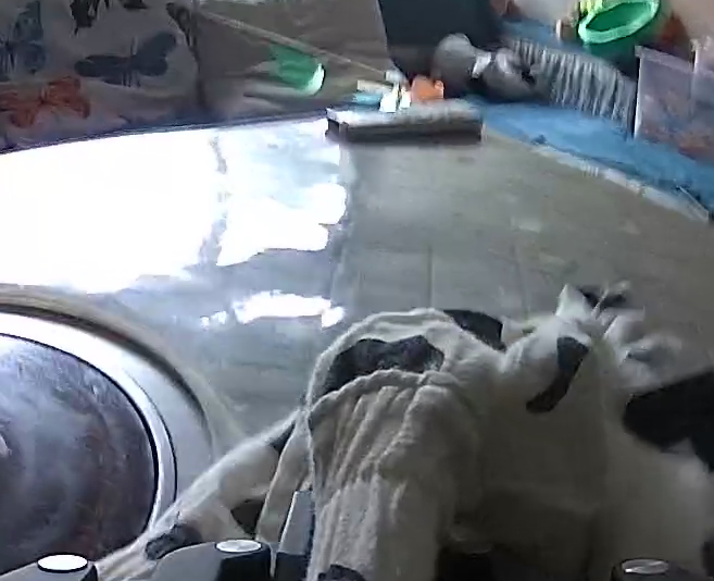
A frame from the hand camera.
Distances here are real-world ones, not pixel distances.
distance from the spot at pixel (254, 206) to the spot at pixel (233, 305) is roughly 0.15 m
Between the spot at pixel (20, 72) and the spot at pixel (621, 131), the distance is 1.58 m.
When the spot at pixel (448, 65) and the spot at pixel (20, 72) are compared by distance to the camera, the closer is the spot at pixel (20, 72).
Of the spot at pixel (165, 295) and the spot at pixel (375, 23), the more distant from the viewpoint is the spot at pixel (375, 23).
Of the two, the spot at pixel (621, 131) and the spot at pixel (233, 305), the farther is the spot at pixel (621, 131).
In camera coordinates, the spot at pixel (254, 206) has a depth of 0.56 m.
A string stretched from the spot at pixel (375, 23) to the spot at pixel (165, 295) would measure 1.98 m.
